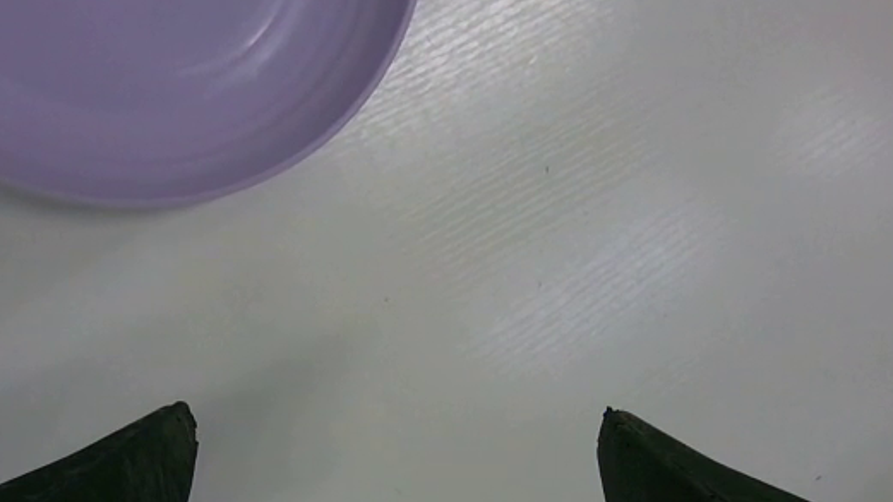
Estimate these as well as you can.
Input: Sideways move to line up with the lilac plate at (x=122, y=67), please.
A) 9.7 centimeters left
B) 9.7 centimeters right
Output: A
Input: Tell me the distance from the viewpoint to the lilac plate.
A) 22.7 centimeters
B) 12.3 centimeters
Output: A
